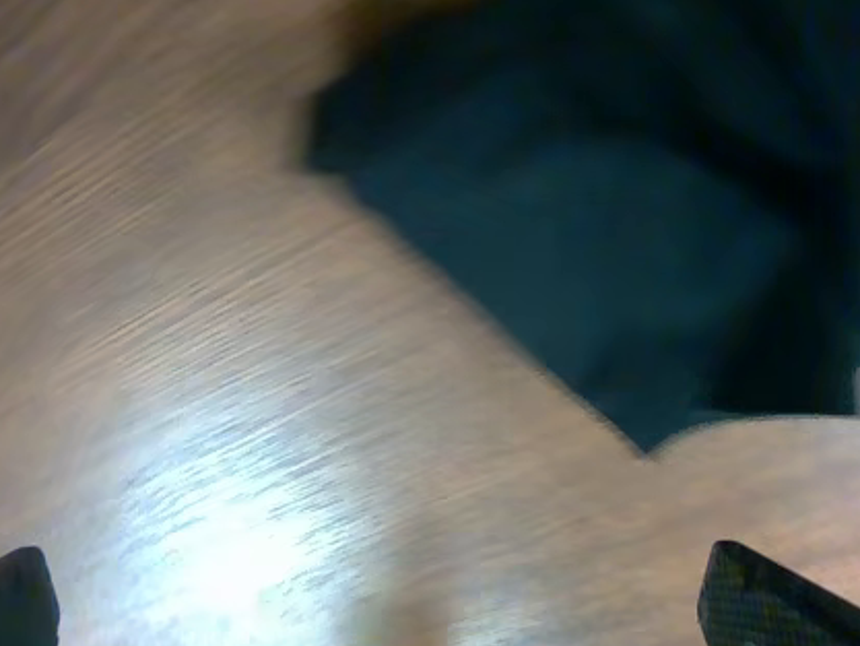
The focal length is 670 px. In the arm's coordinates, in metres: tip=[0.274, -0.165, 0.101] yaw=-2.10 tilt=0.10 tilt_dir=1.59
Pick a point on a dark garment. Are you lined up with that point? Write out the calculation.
Dark garment: at (704, 164)
Spot straight below the gripper: (414, 273)
Error right in the picture ≈ 0.060 m
Error up in the picture ≈ 0.041 m
Picture right, in the arm's axes = (cos(yaw), sin(yaw)) = (cos(-2.10), sin(-2.10)) = (-0.505, -0.863)
Picture up, in the arm's axes = (-sin(yaw), cos(yaw)) = (0.863, -0.505)
Move = error right × picture right + error up × picture up = 0.060 × (-0.505, -0.863) + 0.041 × (0.863, -0.505) = (0.005, -0.072) m
Goal = tip + move = (0.274, -0.165) + (0.005, -0.072) = (0.279, -0.237) m
Length of the move = √(0.005² + (-0.072)²) = 0.072 m
Lined up (within 0.02 m)? 0.072 ≥ 0.02, so no
